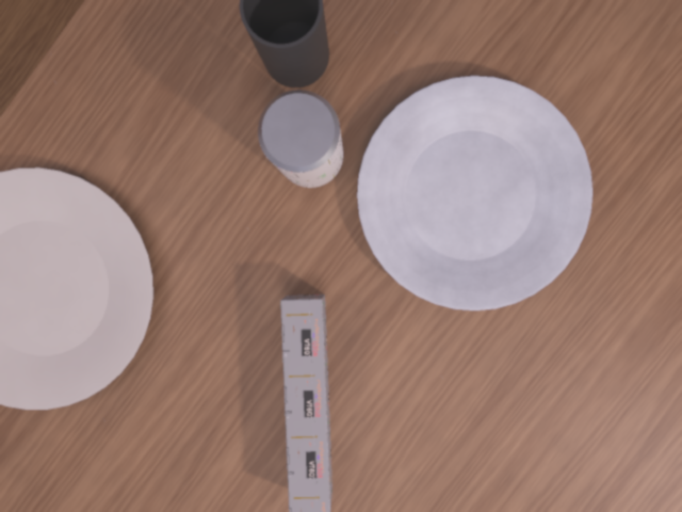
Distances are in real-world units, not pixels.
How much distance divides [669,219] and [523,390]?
0.227 meters

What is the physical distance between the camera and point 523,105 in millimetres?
518

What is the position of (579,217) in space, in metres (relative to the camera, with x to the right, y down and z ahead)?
(0.233, -0.038, 0.517)

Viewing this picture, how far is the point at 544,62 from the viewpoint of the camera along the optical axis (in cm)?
53.4

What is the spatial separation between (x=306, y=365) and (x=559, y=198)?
298 mm

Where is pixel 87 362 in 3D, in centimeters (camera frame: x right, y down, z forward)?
(-25.9, 10.9, 54.2)

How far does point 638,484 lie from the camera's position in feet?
1.775

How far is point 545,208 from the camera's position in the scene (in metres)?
0.530

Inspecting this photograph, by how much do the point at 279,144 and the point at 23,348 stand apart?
0.360 m

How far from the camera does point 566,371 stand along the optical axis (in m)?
0.540

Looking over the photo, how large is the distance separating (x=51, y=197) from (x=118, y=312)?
0.440ft

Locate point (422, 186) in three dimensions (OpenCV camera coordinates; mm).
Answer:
(83, -71, 536)

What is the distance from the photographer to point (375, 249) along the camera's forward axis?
521 mm

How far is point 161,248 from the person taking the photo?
0.548 meters

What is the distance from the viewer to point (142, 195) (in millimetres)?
547

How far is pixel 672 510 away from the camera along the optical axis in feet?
1.774

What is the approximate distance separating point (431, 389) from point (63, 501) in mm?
403

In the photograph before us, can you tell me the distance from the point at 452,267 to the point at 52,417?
0.444 meters
